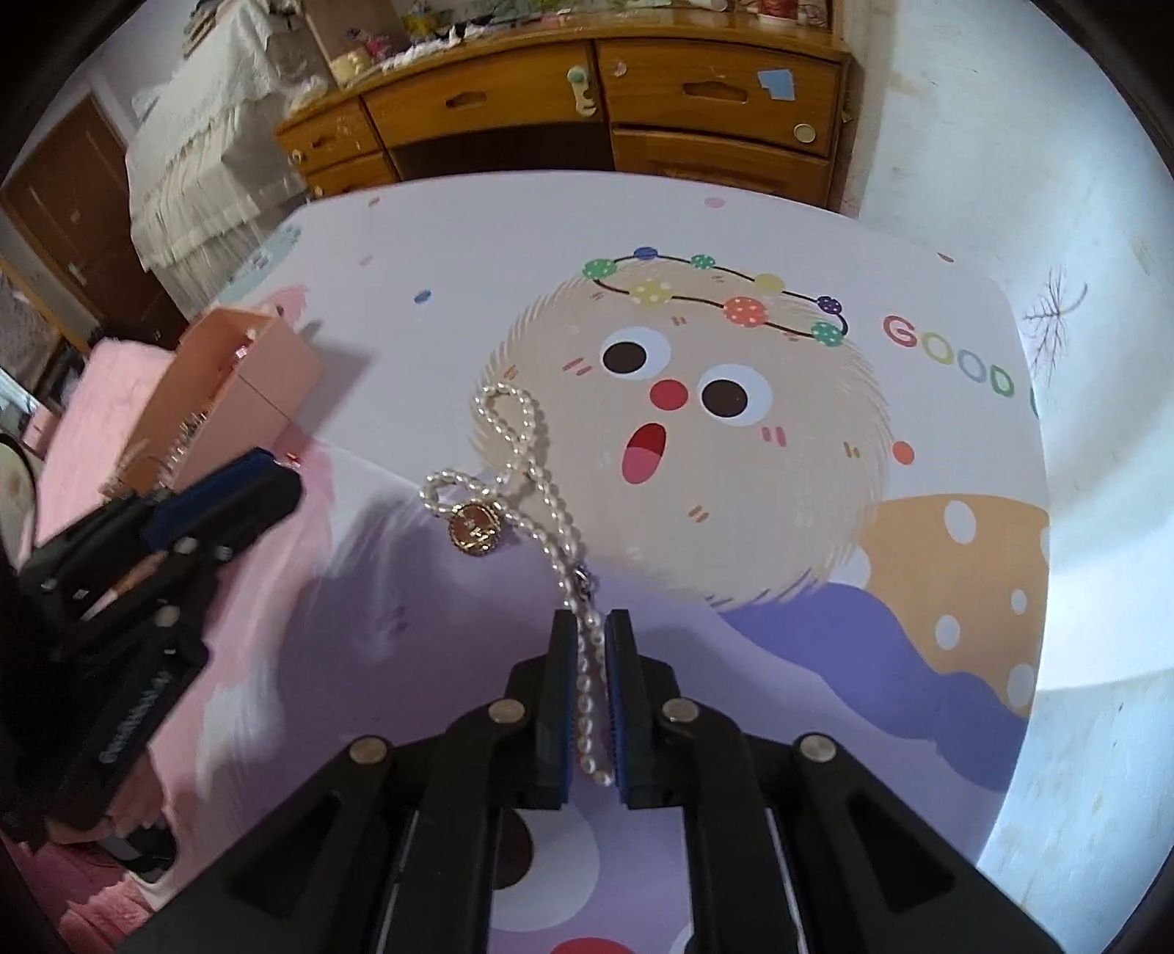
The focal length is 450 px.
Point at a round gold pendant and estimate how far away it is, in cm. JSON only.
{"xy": [475, 525], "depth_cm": 15.9}
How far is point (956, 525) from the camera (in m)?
0.13
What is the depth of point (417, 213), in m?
0.27
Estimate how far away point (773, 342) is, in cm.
17.3
